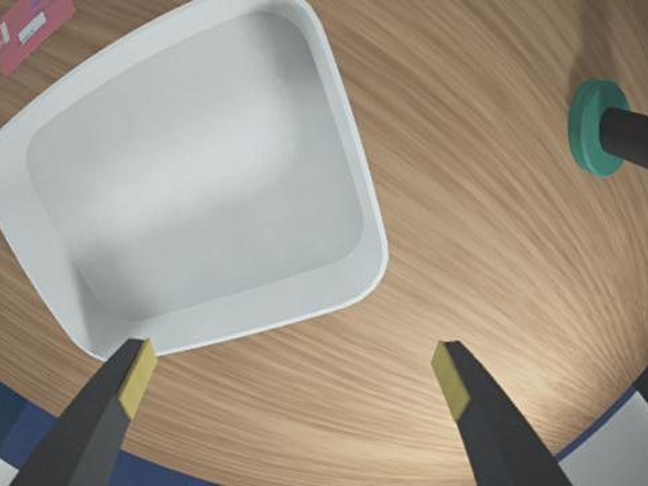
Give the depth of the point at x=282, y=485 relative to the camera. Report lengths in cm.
42.4 centimeters
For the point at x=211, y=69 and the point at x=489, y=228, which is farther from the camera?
the point at x=489, y=228
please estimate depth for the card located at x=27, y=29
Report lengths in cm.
13.6 centimeters
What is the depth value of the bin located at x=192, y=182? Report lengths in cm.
20.9 centimeters
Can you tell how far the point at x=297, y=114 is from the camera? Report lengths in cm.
19.8 centimeters
